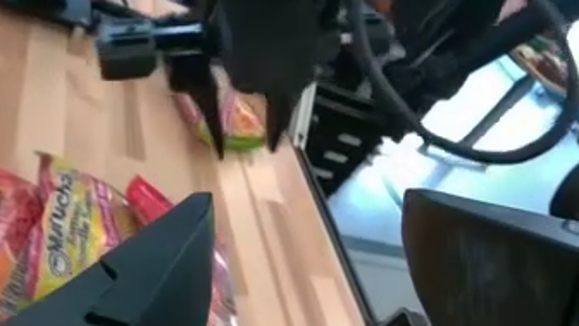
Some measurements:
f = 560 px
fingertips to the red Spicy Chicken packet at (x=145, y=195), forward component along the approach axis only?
31.5 cm
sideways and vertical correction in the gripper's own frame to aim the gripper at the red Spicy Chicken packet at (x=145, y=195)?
10.3 cm to the left / 16.0 cm down
